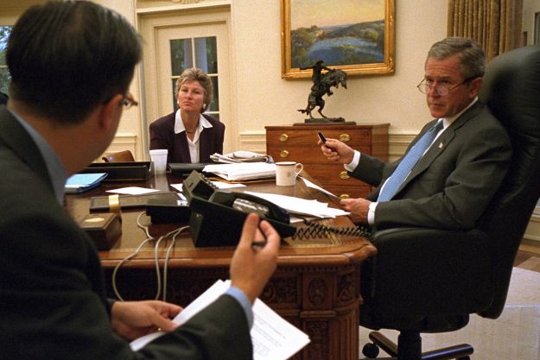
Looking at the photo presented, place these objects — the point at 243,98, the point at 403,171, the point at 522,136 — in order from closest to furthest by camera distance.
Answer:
the point at 522,136
the point at 403,171
the point at 243,98

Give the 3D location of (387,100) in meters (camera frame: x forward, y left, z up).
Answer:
(4.99, -1.07, 0.73)

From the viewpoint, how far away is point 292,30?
5.20m

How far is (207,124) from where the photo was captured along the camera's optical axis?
3.75 metres

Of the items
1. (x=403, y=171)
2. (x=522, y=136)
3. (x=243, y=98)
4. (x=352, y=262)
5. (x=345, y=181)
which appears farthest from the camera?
(x=243, y=98)

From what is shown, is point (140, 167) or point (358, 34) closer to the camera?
point (140, 167)

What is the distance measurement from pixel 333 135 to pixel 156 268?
3.42 metres

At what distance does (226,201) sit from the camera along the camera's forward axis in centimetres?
139

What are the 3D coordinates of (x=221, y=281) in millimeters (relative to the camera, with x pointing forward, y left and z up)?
(1217, 111, -233)

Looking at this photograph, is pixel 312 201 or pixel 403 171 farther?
pixel 403 171

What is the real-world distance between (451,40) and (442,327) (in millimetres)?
1113

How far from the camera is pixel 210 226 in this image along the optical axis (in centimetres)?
136

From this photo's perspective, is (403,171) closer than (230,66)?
Yes

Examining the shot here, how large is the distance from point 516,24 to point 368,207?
3.13 m

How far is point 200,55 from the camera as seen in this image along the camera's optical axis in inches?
227

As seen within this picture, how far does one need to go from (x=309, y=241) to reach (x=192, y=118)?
2387 millimetres

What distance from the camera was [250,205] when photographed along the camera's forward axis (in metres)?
1.38

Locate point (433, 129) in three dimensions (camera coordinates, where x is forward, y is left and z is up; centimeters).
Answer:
(237, -71, 22)

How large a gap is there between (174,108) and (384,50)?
7.56ft

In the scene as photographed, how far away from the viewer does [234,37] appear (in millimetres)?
5425

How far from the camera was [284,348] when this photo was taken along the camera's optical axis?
1.02 m

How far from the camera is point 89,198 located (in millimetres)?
2121

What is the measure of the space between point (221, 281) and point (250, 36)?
14.6 feet
